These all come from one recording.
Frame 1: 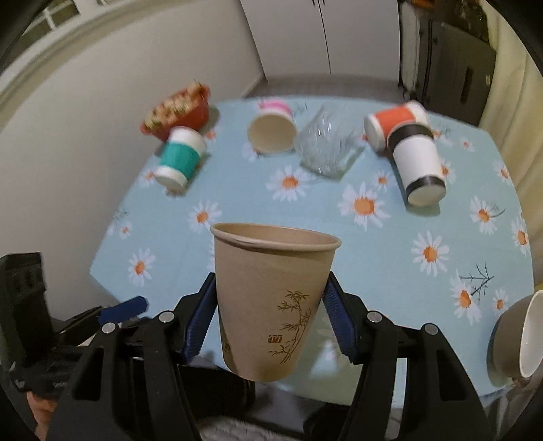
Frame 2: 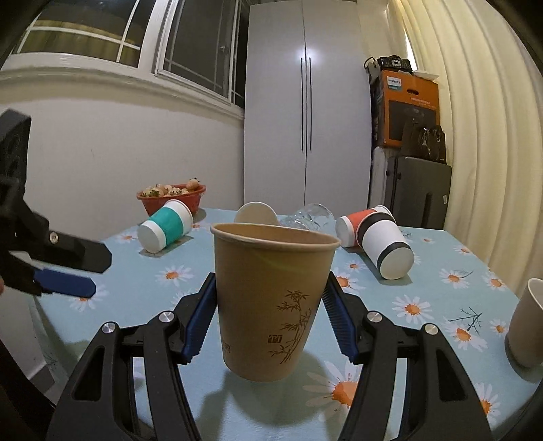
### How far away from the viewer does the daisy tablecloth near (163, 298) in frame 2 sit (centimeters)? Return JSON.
{"result_cm": 20.9}

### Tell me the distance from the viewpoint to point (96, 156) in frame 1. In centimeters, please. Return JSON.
{"result_cm": 46.8}

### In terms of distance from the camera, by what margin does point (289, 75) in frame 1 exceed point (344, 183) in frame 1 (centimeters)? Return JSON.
{"result_cm": 100.7}

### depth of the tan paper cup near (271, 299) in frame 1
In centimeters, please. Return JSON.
{"result_cm": 8.5}

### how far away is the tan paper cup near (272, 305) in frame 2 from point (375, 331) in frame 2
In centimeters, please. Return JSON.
{"result_cm": 4.5}

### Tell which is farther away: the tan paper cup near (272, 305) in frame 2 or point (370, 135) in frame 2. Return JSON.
{"result": "point (370, 135) in frame 2"}

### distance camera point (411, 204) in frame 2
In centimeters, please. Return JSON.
{"result_cm": 94.0}

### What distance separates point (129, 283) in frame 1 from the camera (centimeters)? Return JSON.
{"result_cm": 27.0}

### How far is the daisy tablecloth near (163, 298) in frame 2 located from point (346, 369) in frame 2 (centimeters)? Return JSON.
{"result_cm": 20.3}

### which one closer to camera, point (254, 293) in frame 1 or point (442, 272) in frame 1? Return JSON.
{"result": "point (254, 293) in frame 1"}

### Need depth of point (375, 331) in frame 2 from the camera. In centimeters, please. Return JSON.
{"result_cm": 6.5}

